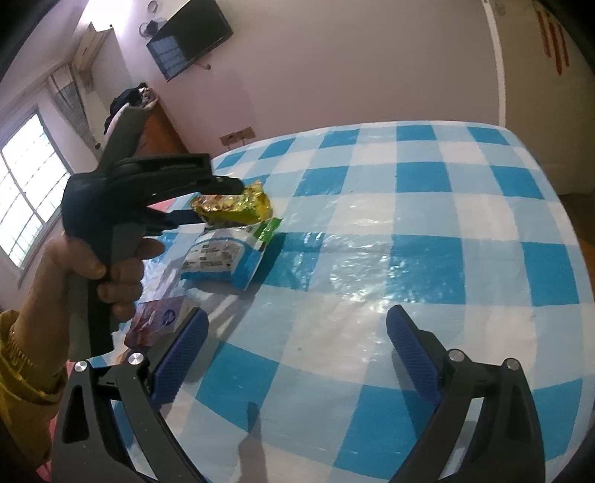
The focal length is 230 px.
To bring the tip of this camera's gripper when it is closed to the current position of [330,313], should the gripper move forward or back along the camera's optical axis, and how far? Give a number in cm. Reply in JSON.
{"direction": "forward", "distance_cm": 2.1}

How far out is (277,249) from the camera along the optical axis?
207mm

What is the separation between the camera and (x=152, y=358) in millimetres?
68

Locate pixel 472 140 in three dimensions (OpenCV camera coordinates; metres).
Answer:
(0.227, -0.139, 0.212)

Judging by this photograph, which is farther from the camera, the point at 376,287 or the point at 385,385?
the point at 376,287

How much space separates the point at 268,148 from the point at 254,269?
277 mm

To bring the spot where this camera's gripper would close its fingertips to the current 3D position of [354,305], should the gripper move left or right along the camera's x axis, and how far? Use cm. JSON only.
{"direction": "right", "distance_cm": 3.6}

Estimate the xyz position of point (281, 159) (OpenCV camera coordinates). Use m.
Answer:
(-0.027, -0.133, 0.332)

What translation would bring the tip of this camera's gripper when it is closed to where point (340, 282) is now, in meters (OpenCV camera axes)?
(0.029, -0.011, 0.033)

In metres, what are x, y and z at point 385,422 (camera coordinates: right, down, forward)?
(0.047, 0.096, 0.091)

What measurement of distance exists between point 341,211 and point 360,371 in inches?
5.58

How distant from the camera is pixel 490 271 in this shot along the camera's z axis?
118mm

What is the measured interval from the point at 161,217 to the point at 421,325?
25.6 cm

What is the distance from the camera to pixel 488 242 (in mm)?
131

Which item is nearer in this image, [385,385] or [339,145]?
[385,385]

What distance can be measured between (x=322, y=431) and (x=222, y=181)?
0.208 metres

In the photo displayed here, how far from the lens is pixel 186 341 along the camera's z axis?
86 mm

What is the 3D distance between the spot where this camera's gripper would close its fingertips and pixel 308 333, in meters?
0.028

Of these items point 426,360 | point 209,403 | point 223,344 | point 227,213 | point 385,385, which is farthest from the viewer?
point 227,213

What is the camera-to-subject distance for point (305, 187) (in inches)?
10.18

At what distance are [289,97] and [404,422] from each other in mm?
1511

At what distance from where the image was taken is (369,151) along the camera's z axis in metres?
0.264

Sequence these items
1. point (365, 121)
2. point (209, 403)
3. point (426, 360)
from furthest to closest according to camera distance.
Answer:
point (365, 121), point (209, 403), point (426, 360)

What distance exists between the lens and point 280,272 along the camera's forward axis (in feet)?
0.620

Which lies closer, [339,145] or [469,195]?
[469,195]

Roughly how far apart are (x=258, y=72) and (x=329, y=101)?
1.600 ft

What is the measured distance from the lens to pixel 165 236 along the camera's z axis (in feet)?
1.046
